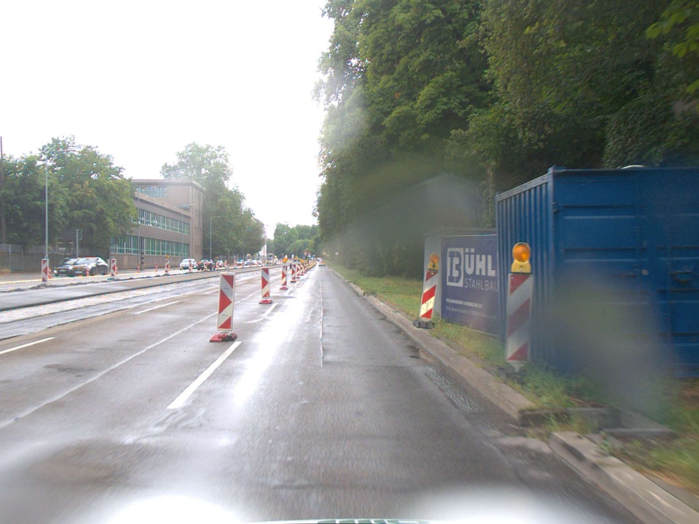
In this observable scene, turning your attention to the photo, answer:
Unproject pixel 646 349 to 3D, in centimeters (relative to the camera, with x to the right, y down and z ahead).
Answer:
(346, 98, 828)

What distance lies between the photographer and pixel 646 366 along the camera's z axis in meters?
8.26

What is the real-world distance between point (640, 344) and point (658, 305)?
47 centimetres

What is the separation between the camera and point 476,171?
1049 inches

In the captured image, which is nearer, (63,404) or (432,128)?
(63,404)

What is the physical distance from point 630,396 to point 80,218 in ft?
239

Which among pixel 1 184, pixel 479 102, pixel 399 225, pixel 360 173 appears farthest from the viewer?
pixel 1 184

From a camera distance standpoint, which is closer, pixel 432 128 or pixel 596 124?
pixel 596 124

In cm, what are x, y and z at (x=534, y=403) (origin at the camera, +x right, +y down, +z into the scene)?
(185, 134, 706)

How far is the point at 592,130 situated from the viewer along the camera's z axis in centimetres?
1948

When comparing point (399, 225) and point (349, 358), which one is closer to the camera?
point (349, 358)

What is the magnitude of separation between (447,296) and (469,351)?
4525mm

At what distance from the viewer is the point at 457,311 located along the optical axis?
1471 centimetres

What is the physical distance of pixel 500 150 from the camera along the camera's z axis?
19261 millimetres

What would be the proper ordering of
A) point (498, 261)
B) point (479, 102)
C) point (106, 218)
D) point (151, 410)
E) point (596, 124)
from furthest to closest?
point (106, 218), point (479, 102), point (596, 124), point (498, 261), point (151, 410)

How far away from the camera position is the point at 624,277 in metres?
8.30

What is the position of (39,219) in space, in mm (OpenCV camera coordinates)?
(-28188, -3693, 63570)

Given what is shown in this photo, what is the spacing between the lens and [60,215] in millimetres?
68875

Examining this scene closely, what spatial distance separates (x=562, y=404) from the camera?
7.01m

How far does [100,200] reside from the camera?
77.5m

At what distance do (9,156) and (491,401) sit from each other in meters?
63.6

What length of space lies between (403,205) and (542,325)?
35794 mm

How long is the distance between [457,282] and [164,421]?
364 inches
